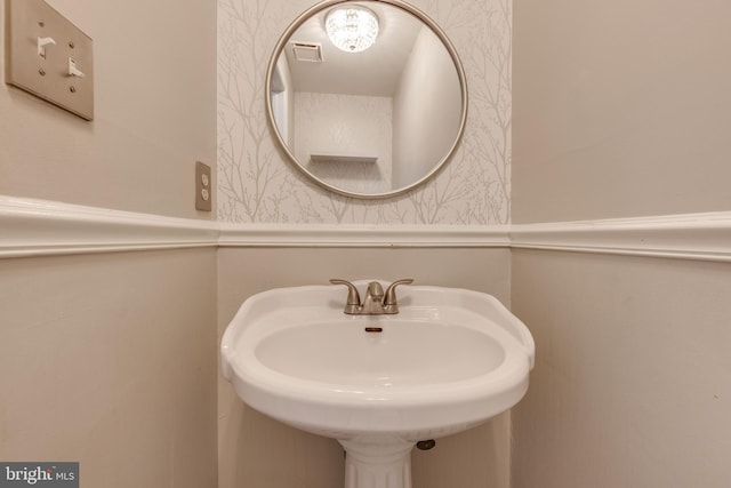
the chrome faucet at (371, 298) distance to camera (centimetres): 96.9
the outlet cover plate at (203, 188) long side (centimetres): 11.6
